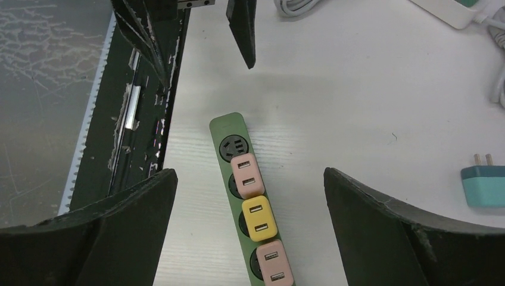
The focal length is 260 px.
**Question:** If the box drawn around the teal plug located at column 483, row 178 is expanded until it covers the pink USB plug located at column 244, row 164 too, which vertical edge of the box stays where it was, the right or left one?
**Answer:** right

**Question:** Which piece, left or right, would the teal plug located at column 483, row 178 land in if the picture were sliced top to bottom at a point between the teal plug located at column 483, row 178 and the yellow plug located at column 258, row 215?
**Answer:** right

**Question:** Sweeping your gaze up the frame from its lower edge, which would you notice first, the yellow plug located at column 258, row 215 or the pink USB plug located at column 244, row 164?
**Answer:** the yellow plug

